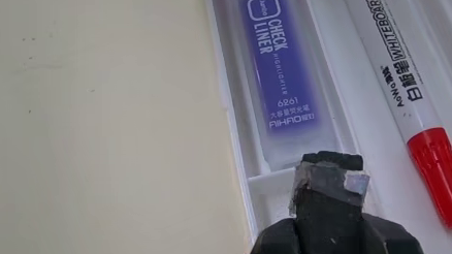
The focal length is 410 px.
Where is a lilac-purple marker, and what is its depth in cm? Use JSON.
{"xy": [294, 124], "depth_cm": 14.0}
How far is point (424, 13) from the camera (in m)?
0.164
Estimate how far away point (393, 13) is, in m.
0.166
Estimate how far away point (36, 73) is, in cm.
17.7
